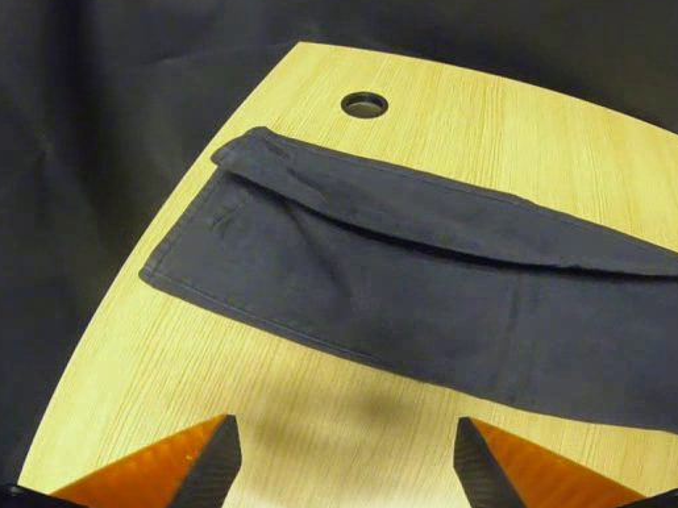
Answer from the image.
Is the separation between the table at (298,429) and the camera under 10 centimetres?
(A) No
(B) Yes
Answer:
A
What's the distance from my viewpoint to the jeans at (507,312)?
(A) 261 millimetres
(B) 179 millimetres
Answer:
A
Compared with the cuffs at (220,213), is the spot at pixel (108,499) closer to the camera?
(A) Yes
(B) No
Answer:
A
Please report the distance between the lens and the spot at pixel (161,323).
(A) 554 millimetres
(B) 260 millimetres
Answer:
B
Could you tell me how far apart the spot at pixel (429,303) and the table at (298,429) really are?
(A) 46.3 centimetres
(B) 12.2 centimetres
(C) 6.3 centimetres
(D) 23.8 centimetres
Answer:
B
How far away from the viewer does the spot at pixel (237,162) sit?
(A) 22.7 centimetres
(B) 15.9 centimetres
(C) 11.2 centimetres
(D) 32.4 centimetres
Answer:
D
